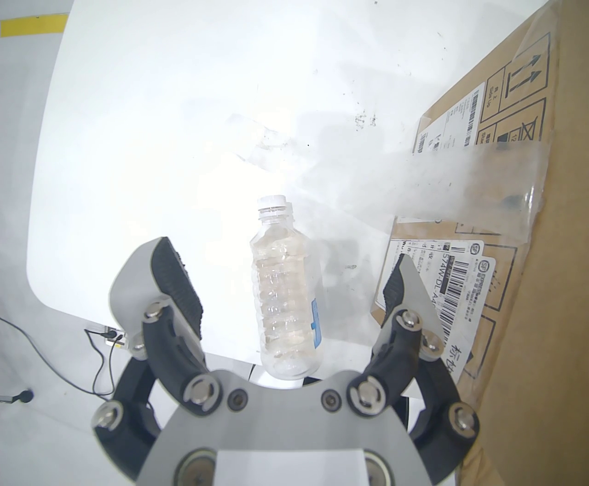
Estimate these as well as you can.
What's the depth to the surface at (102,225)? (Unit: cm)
Its depth is about 27.0 centimeters.
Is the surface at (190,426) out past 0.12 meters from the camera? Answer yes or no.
no
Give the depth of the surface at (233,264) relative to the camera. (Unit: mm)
It's about 268 millimeters away.
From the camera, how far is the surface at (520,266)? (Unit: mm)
It's roughly 98 millimeters from the lens.
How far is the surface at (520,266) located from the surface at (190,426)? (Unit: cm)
approx 14.8 centimeters
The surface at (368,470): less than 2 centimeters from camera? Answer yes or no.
no
